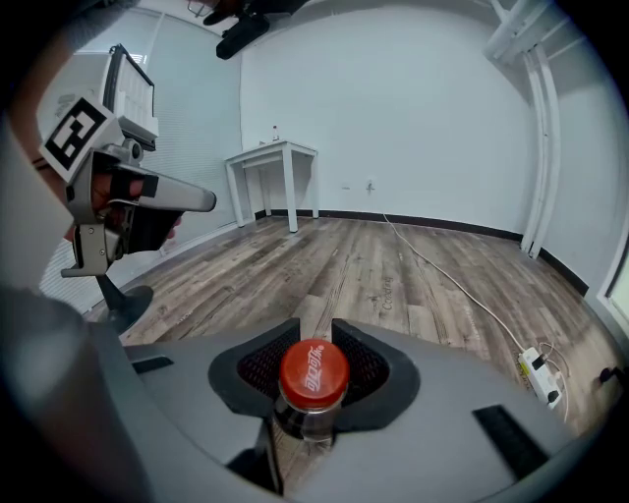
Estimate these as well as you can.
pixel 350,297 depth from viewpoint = 0.562 m
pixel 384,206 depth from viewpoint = 1.450 m
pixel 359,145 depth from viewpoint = 1.290 m
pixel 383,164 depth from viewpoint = 1.281 m
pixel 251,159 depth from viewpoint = 1.223 m
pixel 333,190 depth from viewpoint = 1.594 m
